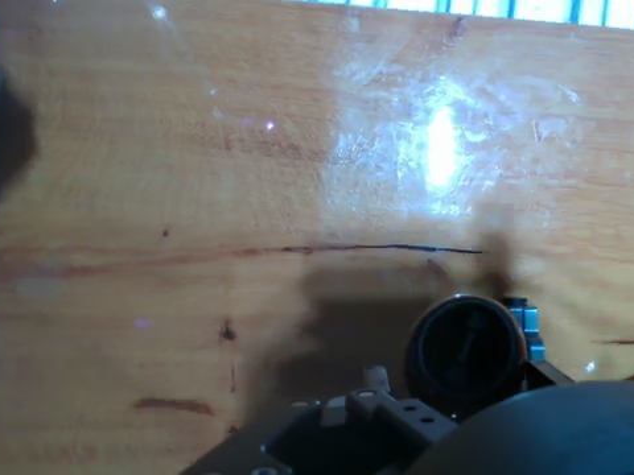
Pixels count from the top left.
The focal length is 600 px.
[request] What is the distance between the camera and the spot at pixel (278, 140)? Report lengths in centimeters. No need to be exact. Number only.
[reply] 44
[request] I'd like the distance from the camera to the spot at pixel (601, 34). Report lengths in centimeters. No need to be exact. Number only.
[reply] 41
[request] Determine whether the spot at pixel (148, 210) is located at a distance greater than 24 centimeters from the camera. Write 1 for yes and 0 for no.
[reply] 1
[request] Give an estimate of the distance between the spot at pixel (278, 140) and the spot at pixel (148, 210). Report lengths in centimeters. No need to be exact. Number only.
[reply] 11
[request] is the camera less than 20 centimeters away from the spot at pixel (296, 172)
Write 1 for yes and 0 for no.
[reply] 0
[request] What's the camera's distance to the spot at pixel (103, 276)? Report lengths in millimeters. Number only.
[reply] 459
